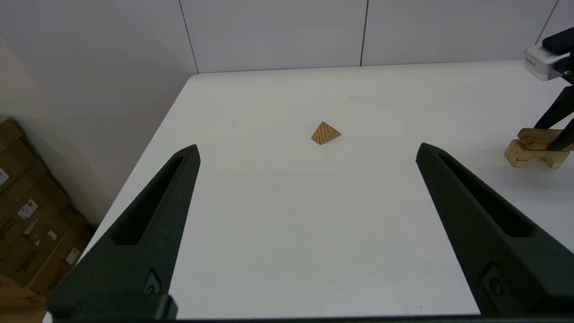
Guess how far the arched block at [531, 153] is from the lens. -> 15 in
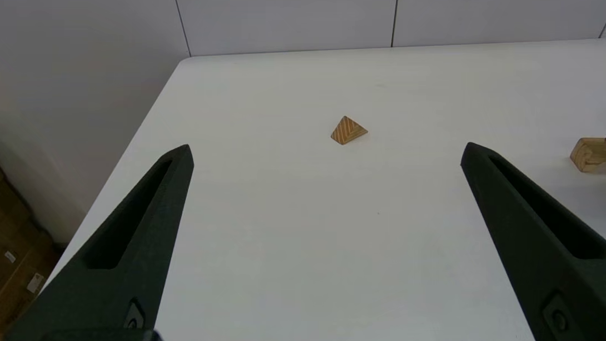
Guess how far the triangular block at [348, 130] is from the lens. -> 18 in
